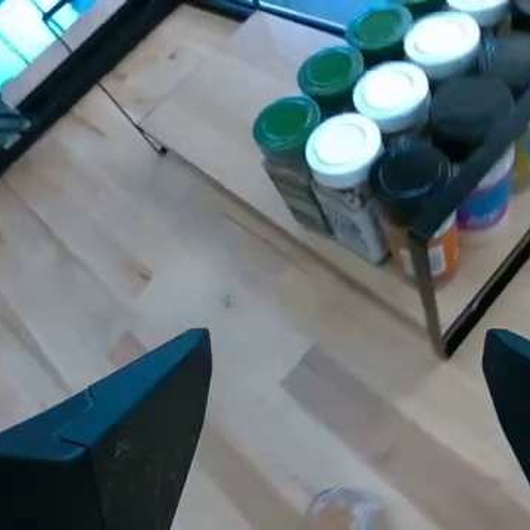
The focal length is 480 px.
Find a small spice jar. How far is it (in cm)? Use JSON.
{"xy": [392, 89], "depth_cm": 28.2}
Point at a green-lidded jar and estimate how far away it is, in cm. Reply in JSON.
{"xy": [333, 68], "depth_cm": 30.8}
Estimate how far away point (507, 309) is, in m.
0.353
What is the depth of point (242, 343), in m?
0.410
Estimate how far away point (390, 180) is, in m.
0.255
